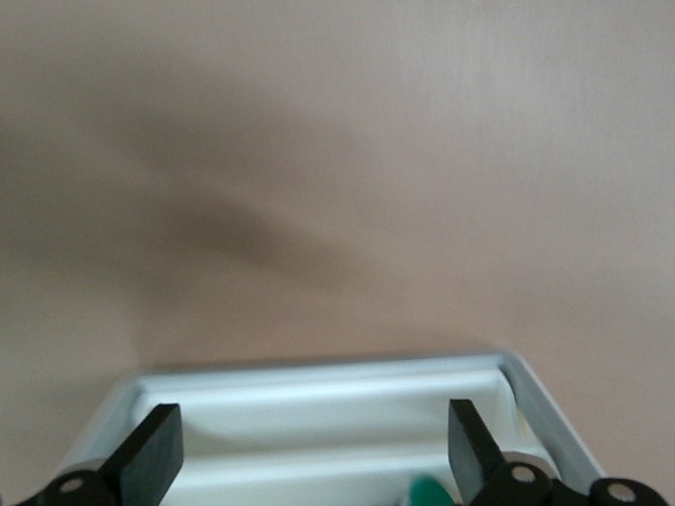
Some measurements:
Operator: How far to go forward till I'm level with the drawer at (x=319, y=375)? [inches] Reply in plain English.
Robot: The forward distance from the fingertips along the approach axis to the drawer at (x=319, y=375) is 5.8 in.
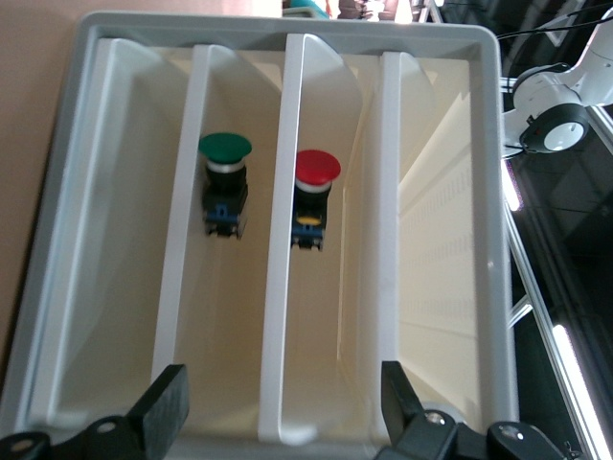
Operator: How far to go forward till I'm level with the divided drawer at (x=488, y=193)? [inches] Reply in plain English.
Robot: The forward distance from the fingertips along the approach axis to the divided drawer at (x=488, y=193) is 2.9 in.
